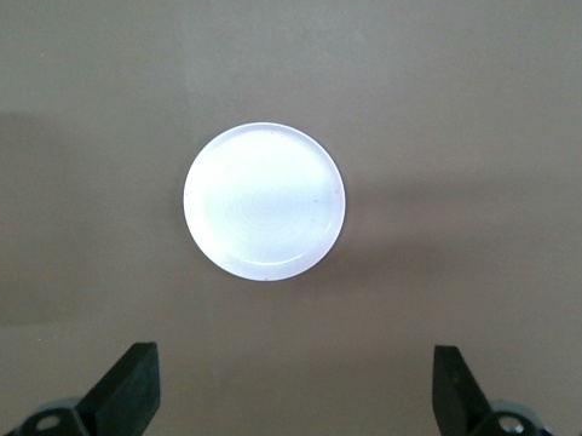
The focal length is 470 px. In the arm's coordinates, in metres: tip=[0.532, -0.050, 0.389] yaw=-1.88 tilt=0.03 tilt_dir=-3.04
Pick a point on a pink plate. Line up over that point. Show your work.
Pink plate: pixel (263, 202)
Spot straight below the gripper: (316, 190)
Offset right in the picture ≈ -0.063 m
Offset up in the picture ≈ -0.014 m
Picture right, in the arm's axes = (cos(yaw), sin(yaw)) = (cos(-1.88), sin(-1.88)) = (-0.304, -0.953)
Picture up, in the arm's axes = (-sin(yaw), cos(yaw)) = (0.953, -0.304)
Move = offset right · picture right + offset up · picture up = -0.063 · (-0.304, -0.953) + (-0.014) · (0.953, -0.304) = (0.006, 0.064) m
New position = tip + move = (0.532, -0.050) + (0.006, 0.064) = (0.538, 0.014) m
Length of the move = √(0.006² + 0.064²) = 0.064 m
Lined up before the move (within 0.02 m)? 0.064 ≥ 0.02, so no
